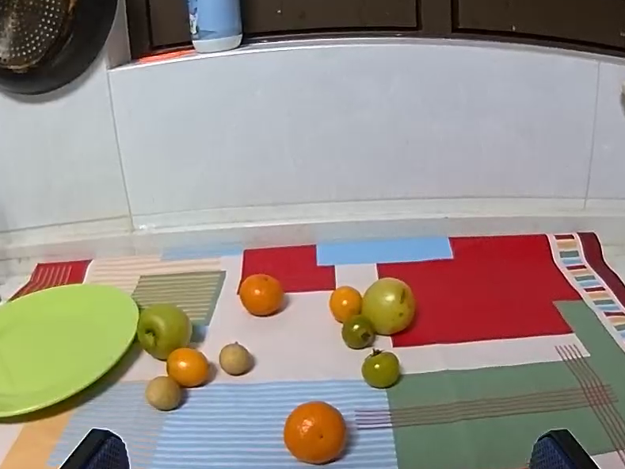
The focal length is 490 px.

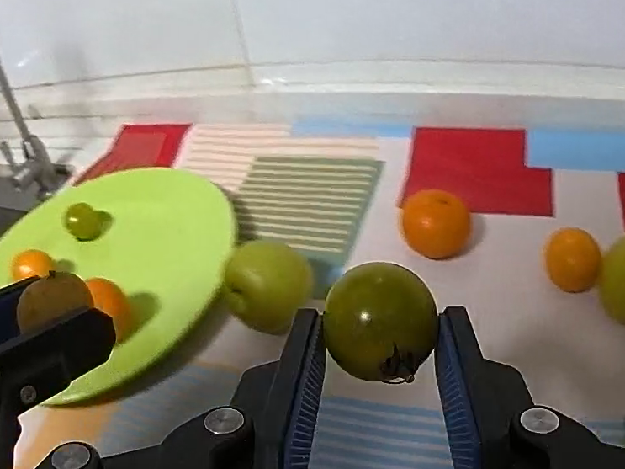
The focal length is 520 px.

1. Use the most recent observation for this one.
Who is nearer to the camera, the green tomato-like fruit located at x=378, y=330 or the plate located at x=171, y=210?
Pretty sure it's the green tomato-like fruit.
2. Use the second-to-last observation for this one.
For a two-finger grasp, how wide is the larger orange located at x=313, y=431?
4.1 cm, roughly.
